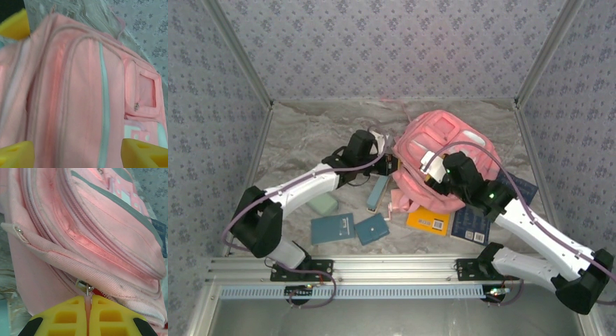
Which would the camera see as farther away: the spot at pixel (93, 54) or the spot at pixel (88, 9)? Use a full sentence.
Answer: Given the spot at pixel (93, 54) and the spot at pixel (88, 9), the farther one from the lens is the spot at pixel (88, 9).
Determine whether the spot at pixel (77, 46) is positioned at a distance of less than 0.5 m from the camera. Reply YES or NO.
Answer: YES
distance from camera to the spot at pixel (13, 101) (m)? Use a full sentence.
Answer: The z-distance from the camera to the spot at pixel (13, 101) is 0.147 m.
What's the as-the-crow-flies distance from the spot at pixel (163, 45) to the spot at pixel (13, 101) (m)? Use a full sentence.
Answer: Measured in 3D, the distance from the spot at pixel (163, 45) to the spot at pixel (13, 101) is 0.539 m.
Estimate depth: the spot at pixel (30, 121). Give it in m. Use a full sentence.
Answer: Measured from the camera, the spot at pixel (30, 121) is 0.157 m away.
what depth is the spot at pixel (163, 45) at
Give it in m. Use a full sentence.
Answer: The range from the camera to the spot at pixel (163, 45) is 0.546 m.
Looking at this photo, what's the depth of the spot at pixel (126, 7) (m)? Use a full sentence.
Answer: The camera sees the spot at pixel (126, 7) at a depth of 0.559 m.
